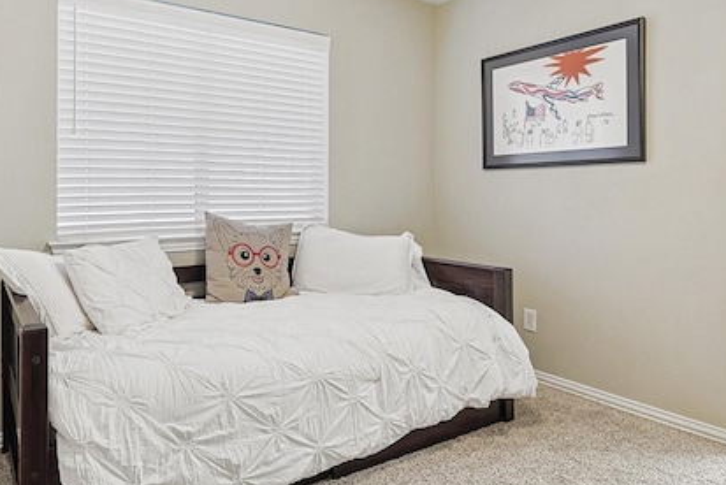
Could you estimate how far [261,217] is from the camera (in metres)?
3.16

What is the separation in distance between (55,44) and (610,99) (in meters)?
2.66

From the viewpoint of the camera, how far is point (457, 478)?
7.21ft

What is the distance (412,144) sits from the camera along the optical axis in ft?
12.5

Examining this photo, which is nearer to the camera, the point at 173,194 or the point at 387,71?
the point at 173,194

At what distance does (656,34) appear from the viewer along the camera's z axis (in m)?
2.73

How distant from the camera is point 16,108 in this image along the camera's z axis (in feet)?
7.65

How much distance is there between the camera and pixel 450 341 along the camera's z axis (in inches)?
94.7

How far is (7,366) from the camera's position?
2.23m

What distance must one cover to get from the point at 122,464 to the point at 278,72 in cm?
223

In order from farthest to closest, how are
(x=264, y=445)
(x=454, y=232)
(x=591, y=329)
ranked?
(x=454, y=232), (x=591, y=329), (x=264, y=445)

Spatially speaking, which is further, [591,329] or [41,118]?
[591,329]

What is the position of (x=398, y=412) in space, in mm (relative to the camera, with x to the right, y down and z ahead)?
(126, 631, 2202)

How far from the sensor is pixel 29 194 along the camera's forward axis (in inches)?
94.0

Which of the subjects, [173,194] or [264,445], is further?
[173,194]

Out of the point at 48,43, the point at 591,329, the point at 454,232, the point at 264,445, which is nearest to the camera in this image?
the point at 264,445

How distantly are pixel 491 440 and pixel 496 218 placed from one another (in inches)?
56.4

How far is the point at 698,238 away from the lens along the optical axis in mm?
2654

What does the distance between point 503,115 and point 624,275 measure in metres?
1.14

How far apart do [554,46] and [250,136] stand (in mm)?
1727

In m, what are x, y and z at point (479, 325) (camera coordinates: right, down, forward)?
(0.49, 0.35, 2.53)

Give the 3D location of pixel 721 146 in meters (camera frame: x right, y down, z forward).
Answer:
(1.53, -0.42, 2.54)

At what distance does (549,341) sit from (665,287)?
29.1 inches
